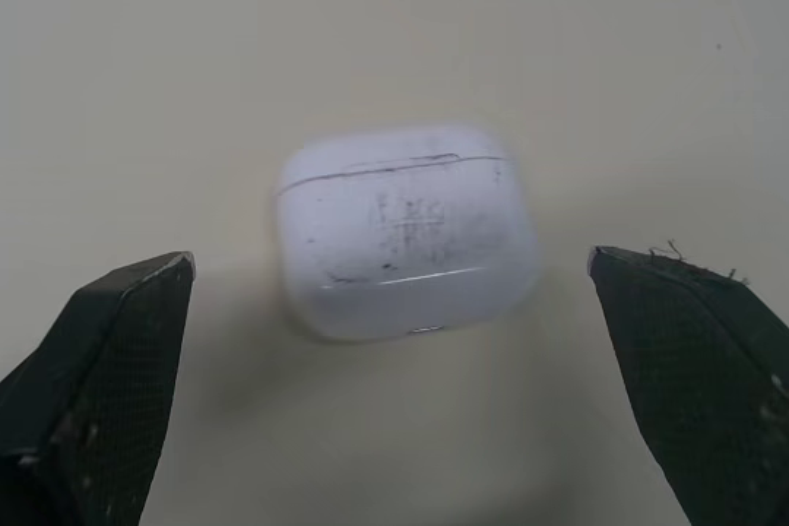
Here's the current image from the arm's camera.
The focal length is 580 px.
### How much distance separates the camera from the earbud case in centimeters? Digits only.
10

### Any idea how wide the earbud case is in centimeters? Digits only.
5

